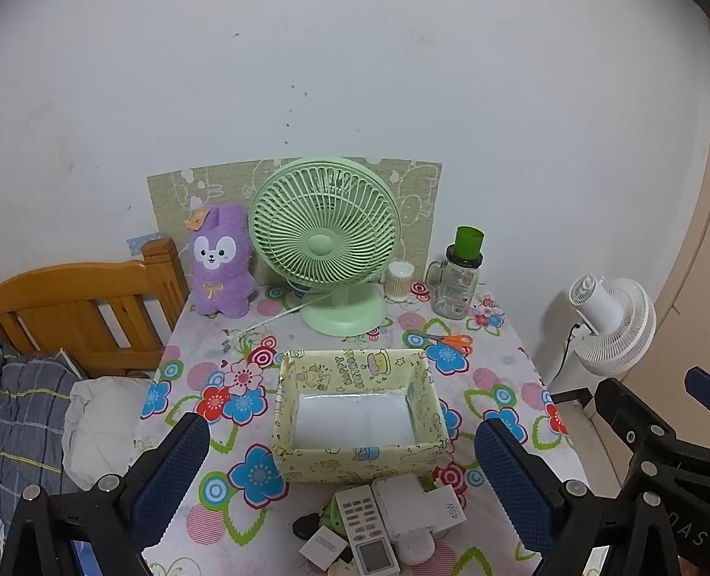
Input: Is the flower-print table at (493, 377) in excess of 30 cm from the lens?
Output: yes
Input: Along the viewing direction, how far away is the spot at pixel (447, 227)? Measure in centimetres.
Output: approximately 68.4 cm
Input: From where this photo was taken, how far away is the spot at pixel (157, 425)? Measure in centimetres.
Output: approximately 39.8 cm
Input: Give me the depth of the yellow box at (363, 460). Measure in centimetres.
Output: approximately 30.9 cm
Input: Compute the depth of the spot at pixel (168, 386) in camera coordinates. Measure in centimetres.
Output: approximately 46.3 cm
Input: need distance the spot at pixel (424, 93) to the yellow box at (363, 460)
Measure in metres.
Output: approximately 0.602 m
